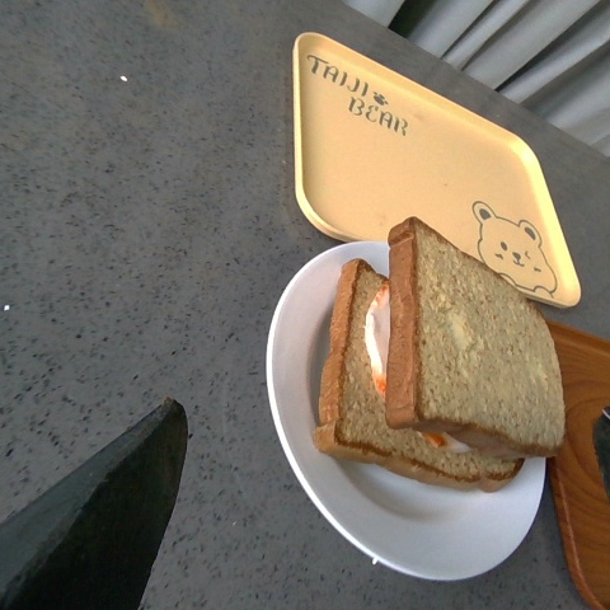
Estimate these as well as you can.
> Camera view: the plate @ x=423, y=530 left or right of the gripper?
right
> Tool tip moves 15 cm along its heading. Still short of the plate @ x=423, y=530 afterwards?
no
